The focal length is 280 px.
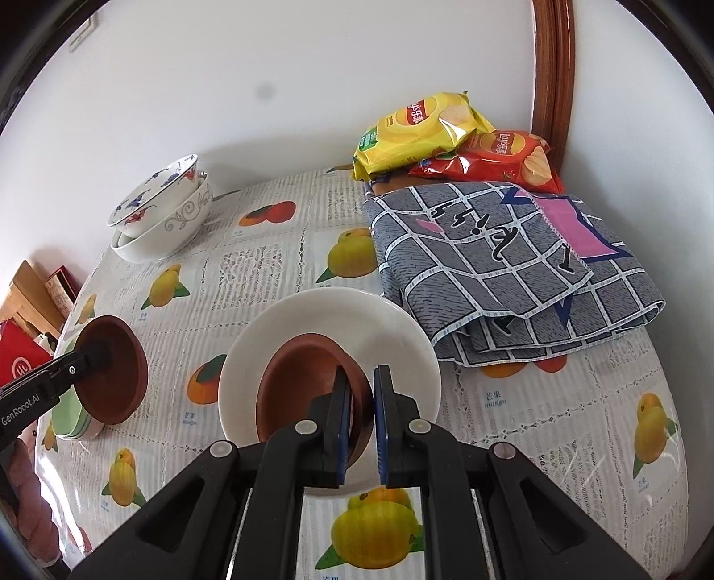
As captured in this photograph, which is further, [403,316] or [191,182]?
[191,182]

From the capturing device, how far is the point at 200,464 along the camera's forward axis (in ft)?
0.184

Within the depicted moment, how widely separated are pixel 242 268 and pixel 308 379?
0.205 meters

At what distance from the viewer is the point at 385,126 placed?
0.310 m

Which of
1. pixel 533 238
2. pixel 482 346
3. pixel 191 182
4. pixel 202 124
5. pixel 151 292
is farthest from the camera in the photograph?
pixel 202 124

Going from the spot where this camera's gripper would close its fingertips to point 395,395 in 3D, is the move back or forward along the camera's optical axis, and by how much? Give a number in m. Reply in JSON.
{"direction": "back", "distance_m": 0.034}

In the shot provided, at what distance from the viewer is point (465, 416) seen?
0.167 metres

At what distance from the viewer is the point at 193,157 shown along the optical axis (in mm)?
330

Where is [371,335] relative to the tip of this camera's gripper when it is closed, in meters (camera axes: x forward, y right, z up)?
(0.040, 0.004, 0.017)

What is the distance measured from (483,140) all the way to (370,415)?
359 mm

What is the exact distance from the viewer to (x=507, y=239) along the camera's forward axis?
0.219 metres

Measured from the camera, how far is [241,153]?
38.9cm

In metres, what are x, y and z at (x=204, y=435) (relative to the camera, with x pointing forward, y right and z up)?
(0.177, -0.128, -0.106)

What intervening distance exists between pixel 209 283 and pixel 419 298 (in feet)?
0.781

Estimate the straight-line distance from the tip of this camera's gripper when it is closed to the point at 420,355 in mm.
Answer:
35

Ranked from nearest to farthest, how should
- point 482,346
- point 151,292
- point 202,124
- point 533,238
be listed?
point 482,346, point 533,238, point 151,292, point 202,124

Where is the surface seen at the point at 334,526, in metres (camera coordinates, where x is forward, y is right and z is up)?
(0.132, -0.018, -0.142)

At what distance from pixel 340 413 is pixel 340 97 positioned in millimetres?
443

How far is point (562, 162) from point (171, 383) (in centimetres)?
68.1

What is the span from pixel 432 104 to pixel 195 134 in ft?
1.262

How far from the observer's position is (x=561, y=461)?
13.0cm

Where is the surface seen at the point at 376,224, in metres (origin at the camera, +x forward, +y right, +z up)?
(0.226, 0.012, 0.067)

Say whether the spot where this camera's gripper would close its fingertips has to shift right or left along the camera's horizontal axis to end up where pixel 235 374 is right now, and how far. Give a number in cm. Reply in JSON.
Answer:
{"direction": "left", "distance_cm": 7.6}

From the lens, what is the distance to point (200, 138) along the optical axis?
0.349m

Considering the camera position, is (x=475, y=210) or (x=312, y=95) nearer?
(x=475, y=210)

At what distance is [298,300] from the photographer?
17.0 cm
